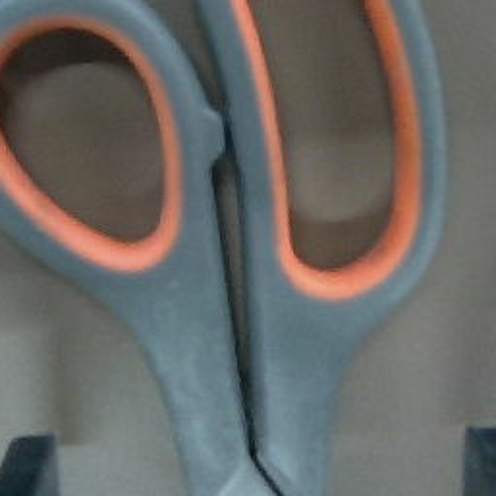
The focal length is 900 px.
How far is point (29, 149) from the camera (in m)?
0.15
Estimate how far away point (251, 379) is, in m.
0.15
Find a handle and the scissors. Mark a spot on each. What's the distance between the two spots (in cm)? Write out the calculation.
Handle: at (309, 311), depth ~ 14.7 cm
Scissors: at (253, 437), depth ~ 15.3 cm
Offset in the image plane ~ 2.4 cm
Depth offset = 15.3 - 14.7 = 0.6 cm
Distance = sqrt(offset in the image plane**2 + depth offset**2) = sqrt(2.4**2 + 0.6**2) = 2.5 cm
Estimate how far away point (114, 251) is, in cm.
14.7
